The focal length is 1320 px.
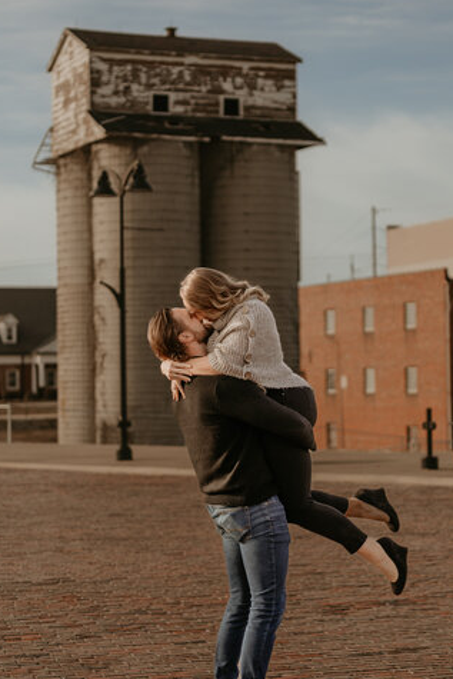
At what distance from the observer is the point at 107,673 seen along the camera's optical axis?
7572mm

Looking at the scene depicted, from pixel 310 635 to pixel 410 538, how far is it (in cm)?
567

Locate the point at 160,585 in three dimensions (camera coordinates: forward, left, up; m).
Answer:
(11.01, 0.55, -2.05)

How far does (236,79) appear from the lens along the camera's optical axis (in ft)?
153

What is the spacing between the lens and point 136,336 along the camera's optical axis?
4278 cm

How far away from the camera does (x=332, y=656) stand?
797cm

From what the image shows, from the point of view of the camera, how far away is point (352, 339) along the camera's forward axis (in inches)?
2696

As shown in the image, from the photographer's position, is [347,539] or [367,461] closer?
[347,539]

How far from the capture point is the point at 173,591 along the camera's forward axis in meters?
10.7

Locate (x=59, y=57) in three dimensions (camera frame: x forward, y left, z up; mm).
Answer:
(46886, 5979, 10068)

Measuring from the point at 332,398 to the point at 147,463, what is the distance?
141 ft

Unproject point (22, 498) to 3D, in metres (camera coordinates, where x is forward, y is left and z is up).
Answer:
(20.36, 3.16, -2.45)

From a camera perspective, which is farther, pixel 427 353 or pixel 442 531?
pixel 427 353

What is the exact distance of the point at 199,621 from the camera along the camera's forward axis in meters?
9.29

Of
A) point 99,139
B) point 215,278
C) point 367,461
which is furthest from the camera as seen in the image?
point 99,139

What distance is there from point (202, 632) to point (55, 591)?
226 centimetres

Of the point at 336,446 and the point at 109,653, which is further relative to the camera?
the point at 336,446

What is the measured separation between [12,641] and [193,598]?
6.73ft

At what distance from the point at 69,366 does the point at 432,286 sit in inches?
916

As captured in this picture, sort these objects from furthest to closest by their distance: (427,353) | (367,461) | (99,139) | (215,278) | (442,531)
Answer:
(427,353)
(99,139)
(367,461)
(442,531)
(215,278)

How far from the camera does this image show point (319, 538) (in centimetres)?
1460

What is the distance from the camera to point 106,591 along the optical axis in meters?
10.8

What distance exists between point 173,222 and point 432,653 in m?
35.8
